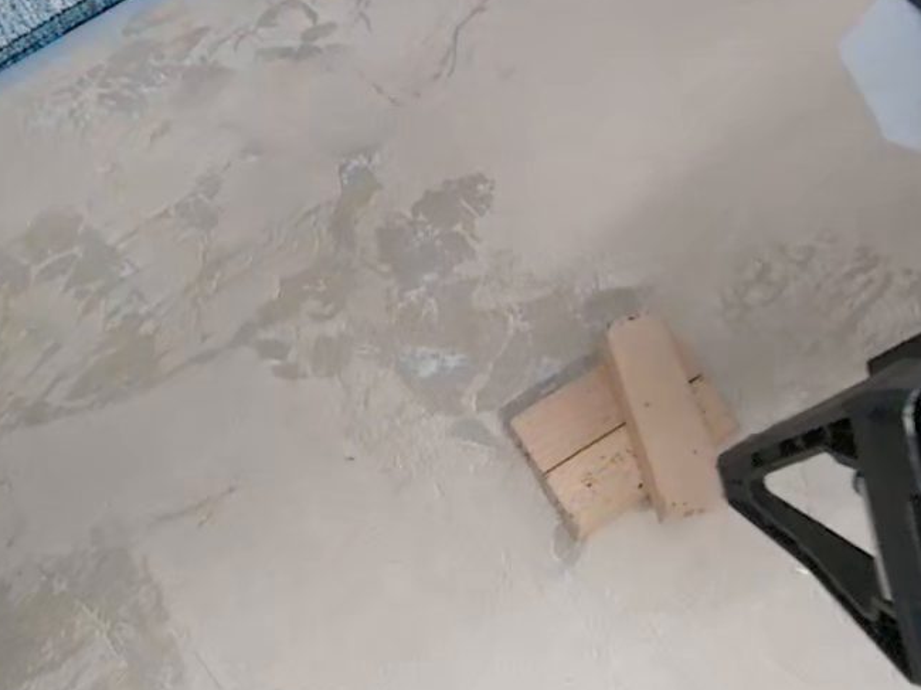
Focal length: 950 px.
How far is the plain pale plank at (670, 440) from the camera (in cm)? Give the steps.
Physical size ≈ 7.5 cm
Edges: (631, 318), (694, 514)
Size in the image = √((694 − 631)² + (514 − 318)²) = 206 px
Depth = focal length × physical size ÷ size in the image = 950 × 7.5 ÷ 206 = 34.6 cm
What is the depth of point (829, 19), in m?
0.45
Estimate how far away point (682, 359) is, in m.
0.38
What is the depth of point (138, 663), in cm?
36.4
